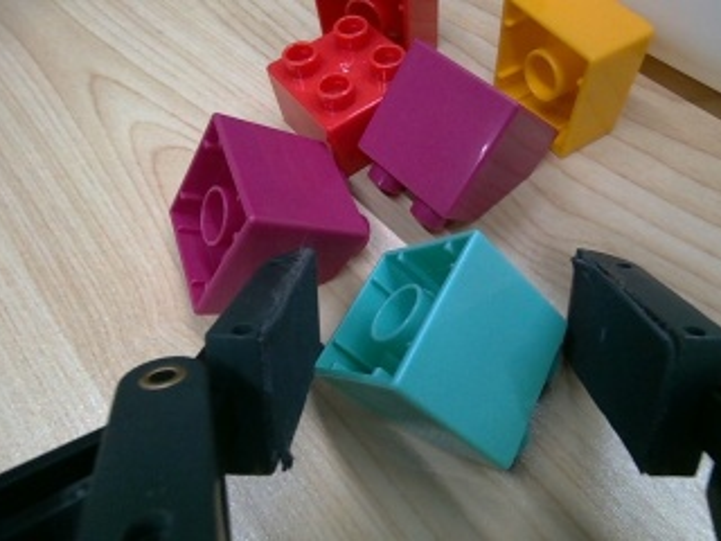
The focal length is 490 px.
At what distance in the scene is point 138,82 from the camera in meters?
0.17

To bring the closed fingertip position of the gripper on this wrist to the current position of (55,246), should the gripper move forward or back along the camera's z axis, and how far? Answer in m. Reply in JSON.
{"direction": "forward", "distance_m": 0.025}

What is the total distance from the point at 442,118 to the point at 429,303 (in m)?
0.05

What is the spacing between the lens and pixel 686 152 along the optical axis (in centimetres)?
12.3

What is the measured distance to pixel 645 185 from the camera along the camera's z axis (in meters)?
0.12

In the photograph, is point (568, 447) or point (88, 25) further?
point (88, 25)

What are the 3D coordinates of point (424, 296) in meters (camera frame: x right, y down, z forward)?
(0.011, 0.005, 0.086)

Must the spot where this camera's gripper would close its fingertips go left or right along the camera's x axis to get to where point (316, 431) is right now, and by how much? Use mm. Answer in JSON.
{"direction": "left", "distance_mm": 28}

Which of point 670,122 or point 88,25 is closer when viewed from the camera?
point 670,122

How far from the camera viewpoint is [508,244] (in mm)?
117

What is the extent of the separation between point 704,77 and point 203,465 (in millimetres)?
146

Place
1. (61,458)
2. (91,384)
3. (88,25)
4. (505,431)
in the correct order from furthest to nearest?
1. (88,25)
2. (91,384)
3. (505,431)
4. (61,458)

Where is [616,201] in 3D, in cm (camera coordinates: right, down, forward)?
(6.5, -1.7, 11.9)

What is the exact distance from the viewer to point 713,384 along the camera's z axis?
0.06m

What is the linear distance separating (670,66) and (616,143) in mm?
37

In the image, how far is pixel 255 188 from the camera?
98 millimetres

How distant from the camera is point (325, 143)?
0.12 metres

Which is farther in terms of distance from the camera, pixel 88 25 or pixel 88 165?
pixel 88 25

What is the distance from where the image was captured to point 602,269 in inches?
3.13

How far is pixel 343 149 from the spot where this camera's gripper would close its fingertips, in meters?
0.05

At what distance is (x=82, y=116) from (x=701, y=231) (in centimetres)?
18.1

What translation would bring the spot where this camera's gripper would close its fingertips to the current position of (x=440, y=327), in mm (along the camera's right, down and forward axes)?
(-6, 3, -33)

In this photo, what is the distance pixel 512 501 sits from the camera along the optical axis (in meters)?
0.09

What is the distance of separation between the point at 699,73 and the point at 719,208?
0.04 m

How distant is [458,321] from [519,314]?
0.046ft

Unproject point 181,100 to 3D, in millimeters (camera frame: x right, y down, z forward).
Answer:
(-56, -53, 159)

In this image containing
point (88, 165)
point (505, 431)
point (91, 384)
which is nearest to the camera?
point (505, 431)
